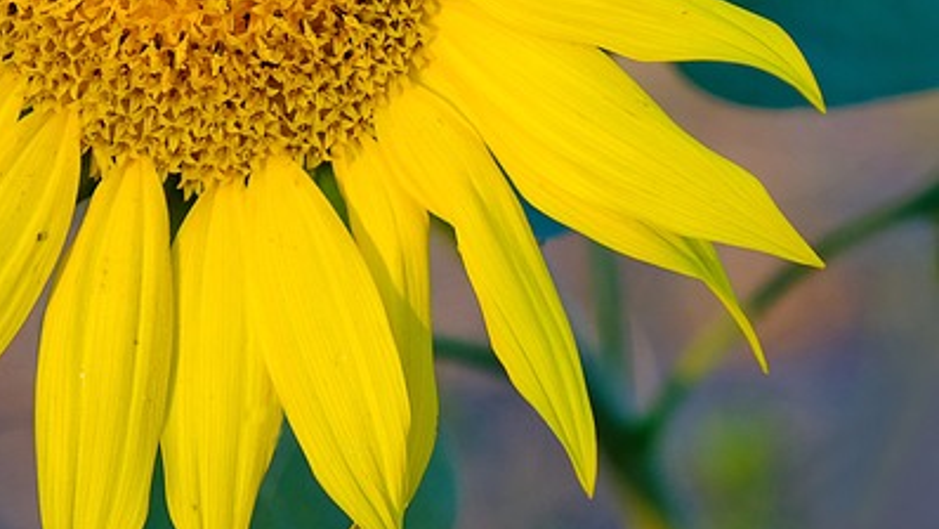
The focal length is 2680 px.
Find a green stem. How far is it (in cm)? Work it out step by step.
Pixel: (609, 310)
Edges: (600, 244), (621, 381)
Apparent size = √((621 - 600)² + (381 - 244)²) = 139 px
Actual size ≈ 1.6 cm
Depth = focal length × actual size / apparent size = 2680 × 1.6 / 139 = 30.8 cm
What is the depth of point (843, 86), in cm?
27.7
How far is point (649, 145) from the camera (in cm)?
23.5
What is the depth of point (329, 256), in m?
0.247
